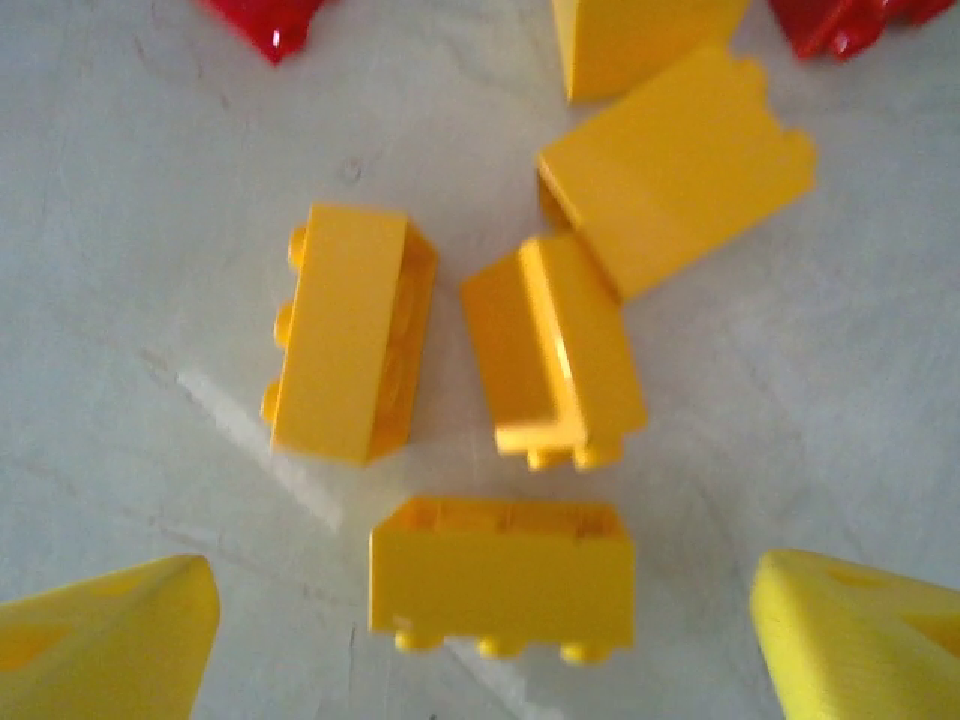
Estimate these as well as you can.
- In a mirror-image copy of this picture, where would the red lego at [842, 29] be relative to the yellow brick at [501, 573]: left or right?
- left
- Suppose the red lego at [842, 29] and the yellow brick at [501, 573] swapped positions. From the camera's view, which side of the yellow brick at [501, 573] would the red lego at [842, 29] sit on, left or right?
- left
